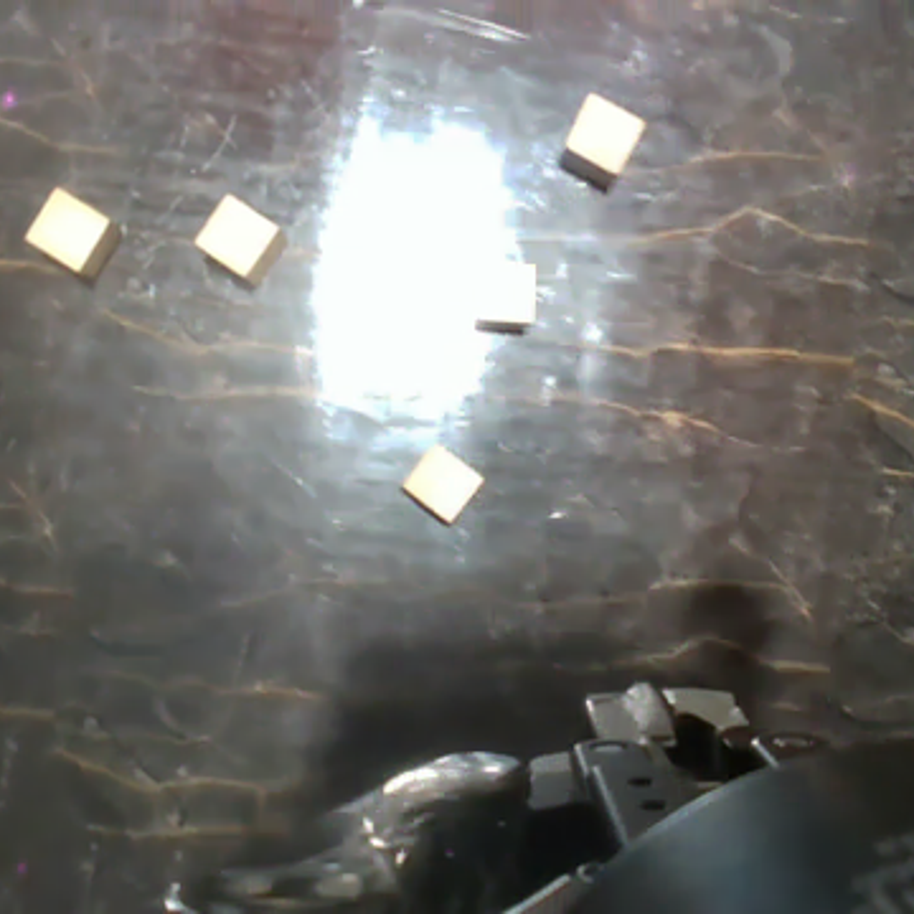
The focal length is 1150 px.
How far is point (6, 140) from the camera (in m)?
0.384
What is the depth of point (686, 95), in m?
0.394
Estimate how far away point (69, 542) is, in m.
0.386
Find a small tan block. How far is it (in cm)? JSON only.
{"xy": [440, 483], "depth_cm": 37.6}
